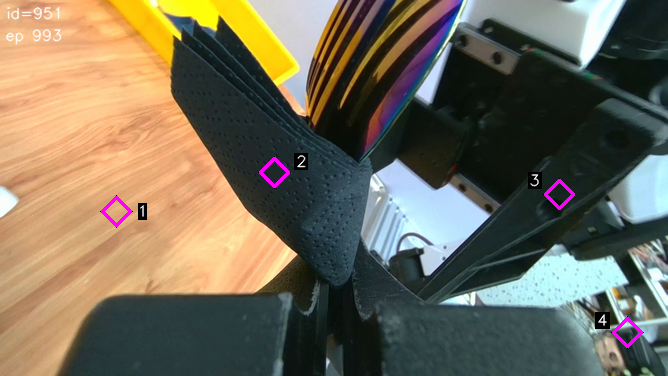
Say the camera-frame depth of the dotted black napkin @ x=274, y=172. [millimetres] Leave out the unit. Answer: 83
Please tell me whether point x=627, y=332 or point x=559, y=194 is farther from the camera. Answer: point x=627, y=332
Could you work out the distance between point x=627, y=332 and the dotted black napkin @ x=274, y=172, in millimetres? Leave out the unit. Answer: 4755
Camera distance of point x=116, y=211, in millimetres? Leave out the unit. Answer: 384
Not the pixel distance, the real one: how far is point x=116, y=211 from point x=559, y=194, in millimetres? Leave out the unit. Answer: 425
